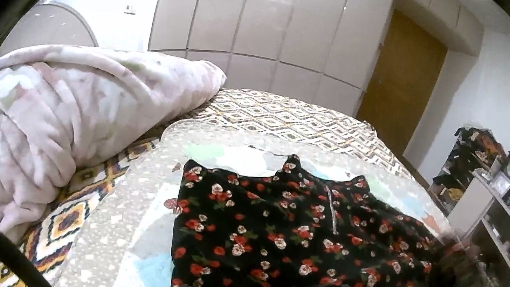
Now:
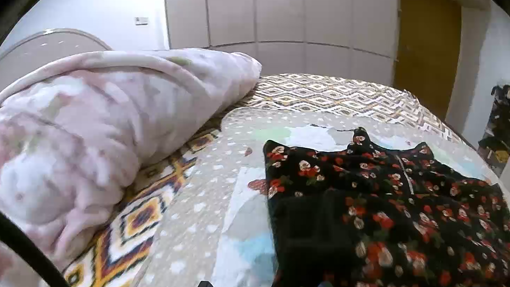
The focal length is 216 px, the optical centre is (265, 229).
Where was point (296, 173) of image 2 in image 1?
[207, 196]
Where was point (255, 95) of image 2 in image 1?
[208, 107]
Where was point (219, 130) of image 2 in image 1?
[159, 140]
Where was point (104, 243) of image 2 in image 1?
[33, 240]
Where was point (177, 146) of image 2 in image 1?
[116, 151]
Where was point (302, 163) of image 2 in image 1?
[215, 186]
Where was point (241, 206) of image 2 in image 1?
[151, 224]
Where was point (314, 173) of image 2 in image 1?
[225, 198]
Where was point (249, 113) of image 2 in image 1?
[193, 126]
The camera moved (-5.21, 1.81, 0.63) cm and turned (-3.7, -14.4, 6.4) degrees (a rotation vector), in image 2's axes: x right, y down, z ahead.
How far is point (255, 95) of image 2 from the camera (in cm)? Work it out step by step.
In image 1: (208, 107)
Lens distortion: too large to triangulate
Depth by eye: about 73.8 cm
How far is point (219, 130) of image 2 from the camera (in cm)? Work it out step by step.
In image 1: (159, 140)
Lens distortion: too large to triangulate
Depth by eye: about 49.4 cm
